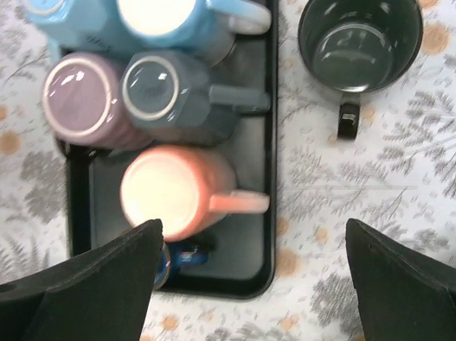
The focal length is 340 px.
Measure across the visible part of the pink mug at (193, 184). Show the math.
True span ≈ 11.3 cm
Endpoints: (122, 208), (233, 172)
Span in pixels = √((233 - 122)² + (208 - 172)²) = 117 px
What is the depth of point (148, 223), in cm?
13.5
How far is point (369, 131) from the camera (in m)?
0.34
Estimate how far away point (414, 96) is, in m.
0.32
